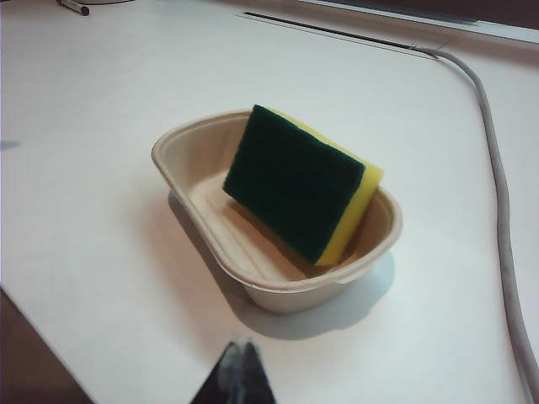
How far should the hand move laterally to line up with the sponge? 2.3 cm to the right
